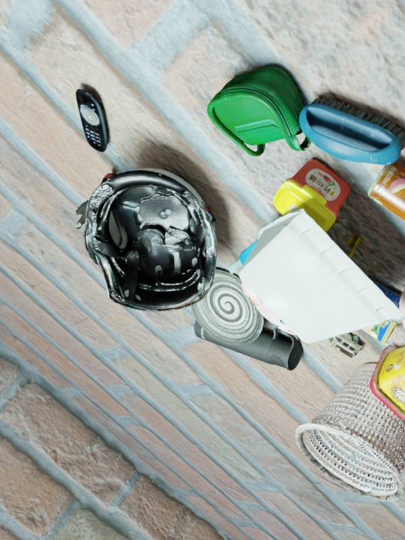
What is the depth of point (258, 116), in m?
0.913
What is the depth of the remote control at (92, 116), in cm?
121.5
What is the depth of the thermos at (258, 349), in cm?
147.9
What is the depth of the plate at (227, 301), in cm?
142.4
